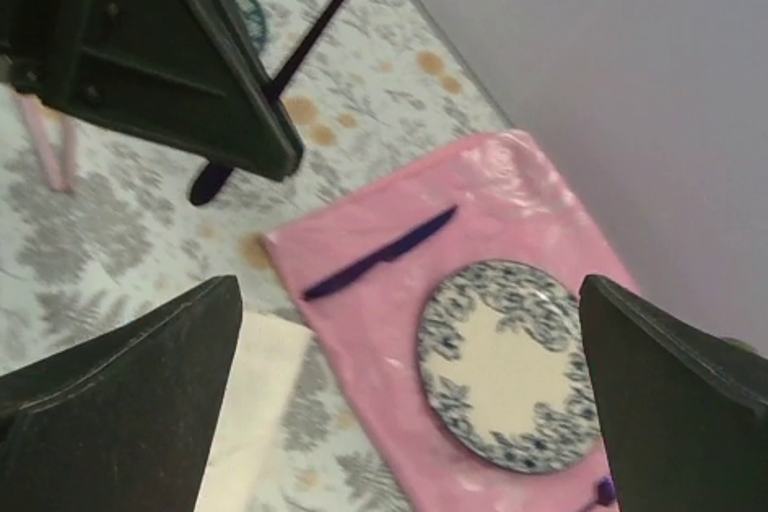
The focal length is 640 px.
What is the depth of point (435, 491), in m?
0.55
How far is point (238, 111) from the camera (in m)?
0.23
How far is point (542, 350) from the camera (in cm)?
66.5
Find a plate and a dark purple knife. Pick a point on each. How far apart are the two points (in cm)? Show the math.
Plate: at (508, 363), depth ≈ 64.4 cm
Dark purple knife: at (381, 256), depth ≈ 65.6 cm
Offset across the image ≈ 16.7 cm
Depth offset = 65.6 - 64.4 = 1.2 cm
Straight-line distance = √(offset across the image² + depth offset²) = √(16.7² + 1.2²) = 16.7 cm
